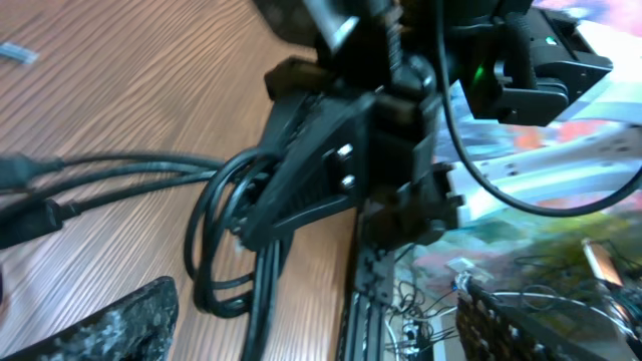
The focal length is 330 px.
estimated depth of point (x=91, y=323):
66 mm
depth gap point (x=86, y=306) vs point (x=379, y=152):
111 mm
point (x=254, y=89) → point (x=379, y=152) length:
414 mm
